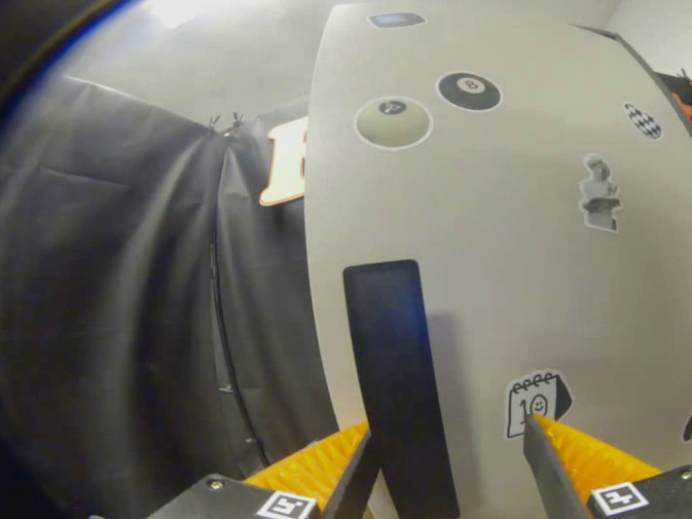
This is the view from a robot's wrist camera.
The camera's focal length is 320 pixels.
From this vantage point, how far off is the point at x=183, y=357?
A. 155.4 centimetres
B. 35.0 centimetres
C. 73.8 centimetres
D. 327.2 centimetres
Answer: C
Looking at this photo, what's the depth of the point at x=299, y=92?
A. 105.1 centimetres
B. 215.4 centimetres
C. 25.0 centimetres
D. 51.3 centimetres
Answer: A
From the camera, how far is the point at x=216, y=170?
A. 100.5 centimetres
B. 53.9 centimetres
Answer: A
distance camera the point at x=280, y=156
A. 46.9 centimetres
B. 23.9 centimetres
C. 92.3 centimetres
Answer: C
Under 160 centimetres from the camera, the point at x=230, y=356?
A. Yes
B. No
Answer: A
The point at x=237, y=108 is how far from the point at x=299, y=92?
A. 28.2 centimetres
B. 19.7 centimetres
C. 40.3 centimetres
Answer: A
